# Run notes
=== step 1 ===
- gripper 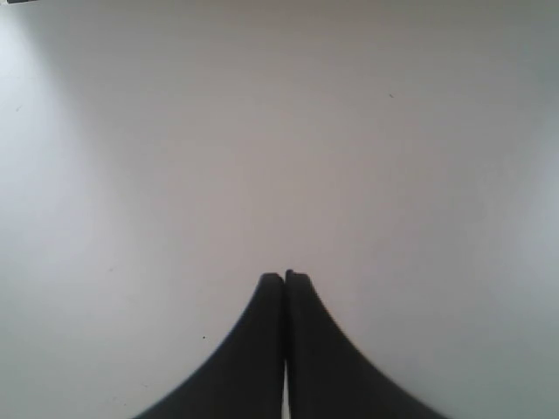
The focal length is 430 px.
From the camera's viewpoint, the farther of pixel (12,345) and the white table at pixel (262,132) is the white table at pixel (262,132).
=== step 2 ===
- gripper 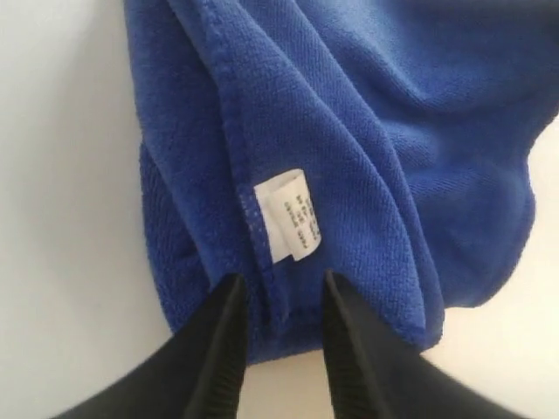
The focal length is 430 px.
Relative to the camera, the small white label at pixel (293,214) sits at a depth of 13.3 cm.
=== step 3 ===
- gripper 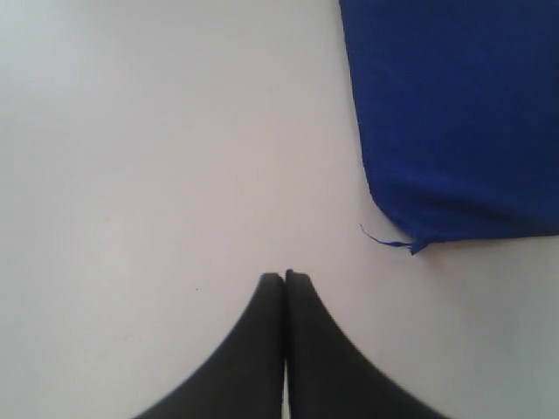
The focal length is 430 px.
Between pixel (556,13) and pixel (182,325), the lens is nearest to pixel (182,325).
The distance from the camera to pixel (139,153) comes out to 34.7 cm.
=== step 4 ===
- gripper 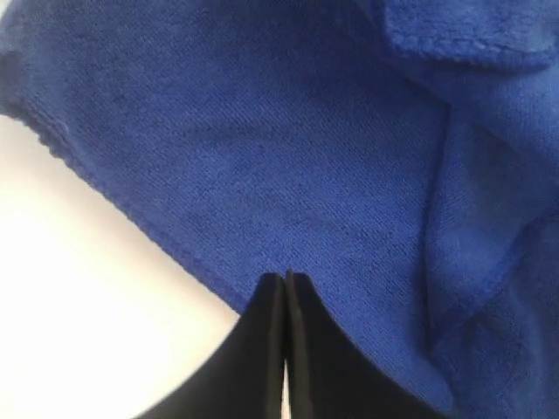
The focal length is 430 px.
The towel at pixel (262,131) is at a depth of 14.5 cm.
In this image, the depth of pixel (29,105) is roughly 12.8 cm.
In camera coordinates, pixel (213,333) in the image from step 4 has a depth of 17.6 cm.
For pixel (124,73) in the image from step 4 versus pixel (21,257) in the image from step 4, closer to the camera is pixel (124,73) in the image from step 4.
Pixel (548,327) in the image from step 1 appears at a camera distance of 23.3 cm.
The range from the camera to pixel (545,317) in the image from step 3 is 32.7 cm.
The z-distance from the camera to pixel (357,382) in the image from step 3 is 6.8 cm.
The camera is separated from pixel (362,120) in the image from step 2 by 14.0 cm.
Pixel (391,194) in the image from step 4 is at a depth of 15.5 cm.
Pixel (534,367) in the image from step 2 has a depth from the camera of 32.1 cm.
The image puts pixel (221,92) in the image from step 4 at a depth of 14.3 cm.
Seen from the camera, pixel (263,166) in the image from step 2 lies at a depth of 13.0 cm.
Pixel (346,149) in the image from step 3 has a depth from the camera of 35.6 cm.
